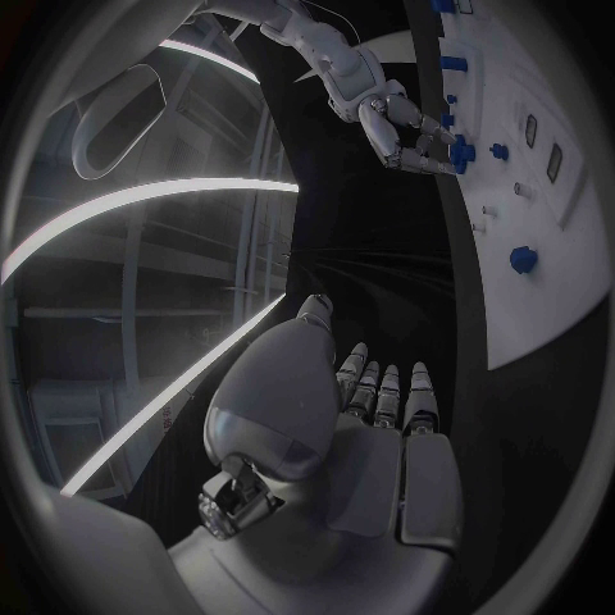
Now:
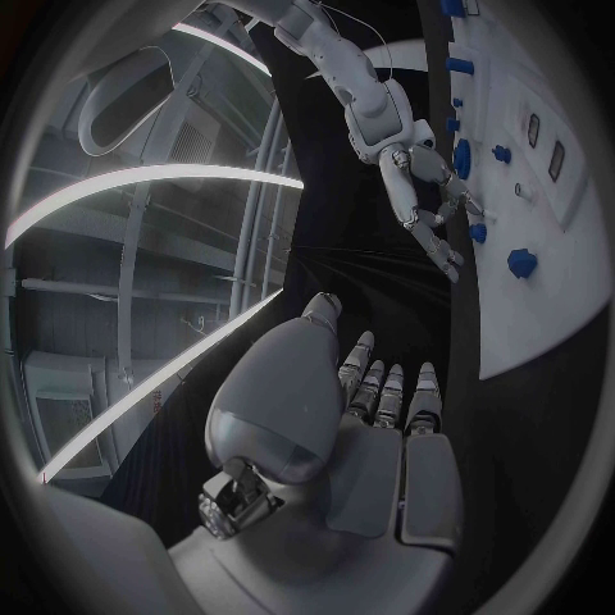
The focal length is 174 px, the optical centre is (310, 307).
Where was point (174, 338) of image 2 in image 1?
[180, 353]
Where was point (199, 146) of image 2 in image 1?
[192, 160]
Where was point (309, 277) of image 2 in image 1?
[311, 280]
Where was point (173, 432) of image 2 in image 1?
[186, 448]
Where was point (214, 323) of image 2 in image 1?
[219, 334]
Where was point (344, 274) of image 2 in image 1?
[346, 274]
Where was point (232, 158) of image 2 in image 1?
[226, 168]
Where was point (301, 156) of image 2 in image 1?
[295, 160]
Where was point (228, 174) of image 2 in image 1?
[223, 185]
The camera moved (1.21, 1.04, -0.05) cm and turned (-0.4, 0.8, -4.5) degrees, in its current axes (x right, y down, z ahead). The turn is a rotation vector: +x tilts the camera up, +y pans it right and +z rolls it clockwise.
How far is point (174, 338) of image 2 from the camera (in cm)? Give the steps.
Same point in image 1: (180, 353)
Lens distortion: too large to triangulate
Estimated depth ≈ 195.6 cm
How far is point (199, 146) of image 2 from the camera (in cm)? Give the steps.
Same point in image 1: (192, 160)
Lens distortion: too large to triangulate
Estimated depth ≈ 168.4 cm
